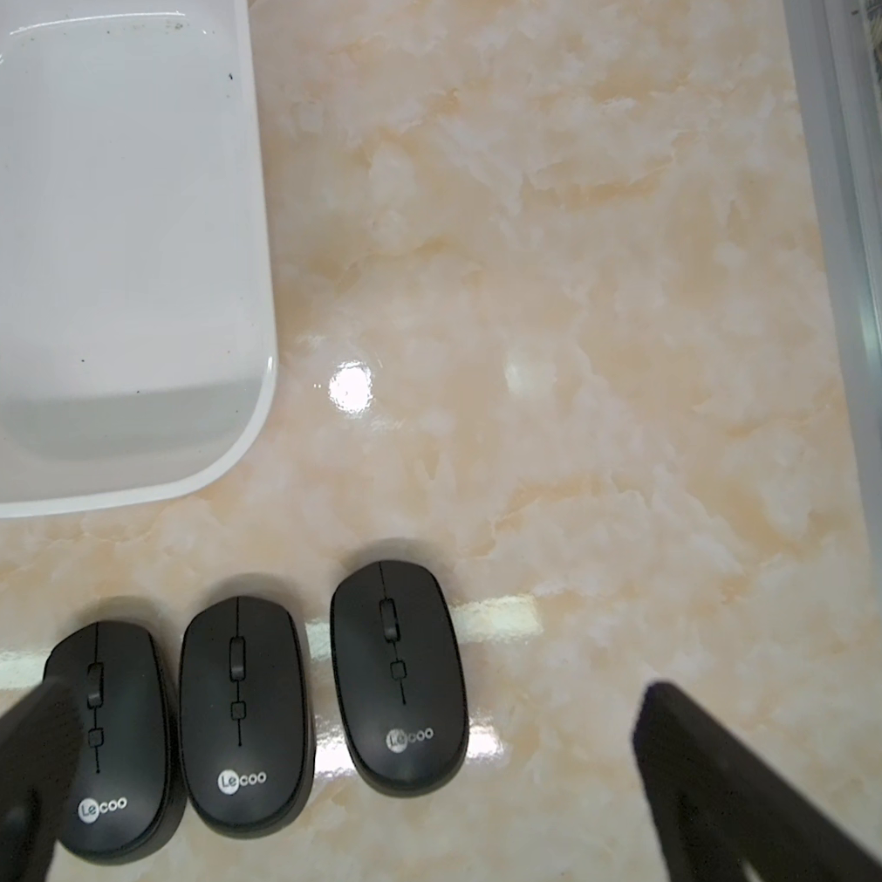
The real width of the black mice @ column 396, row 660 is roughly 5.6 centimeters.
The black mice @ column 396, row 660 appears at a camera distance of 26.0 centimeters.
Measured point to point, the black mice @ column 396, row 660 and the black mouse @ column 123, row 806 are 12.9 centimeters apart.
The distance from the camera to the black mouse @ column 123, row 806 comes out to 24.9 centimeters.
